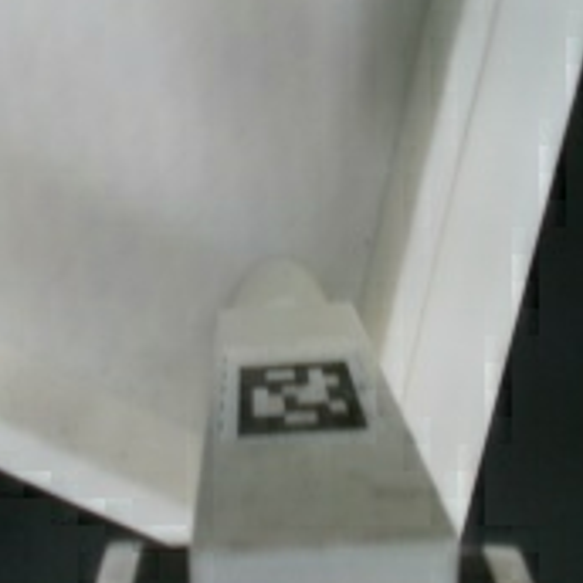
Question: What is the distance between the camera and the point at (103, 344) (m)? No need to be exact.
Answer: 0.15 metres

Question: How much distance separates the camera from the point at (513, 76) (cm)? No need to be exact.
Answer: 12 centimetres

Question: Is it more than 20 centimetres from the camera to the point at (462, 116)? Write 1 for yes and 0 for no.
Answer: 0

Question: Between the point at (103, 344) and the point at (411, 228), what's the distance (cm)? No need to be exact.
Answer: 9 centimetres

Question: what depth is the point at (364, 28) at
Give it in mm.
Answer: 140 millimetres

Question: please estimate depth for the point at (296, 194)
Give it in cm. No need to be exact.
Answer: 15 centimetres

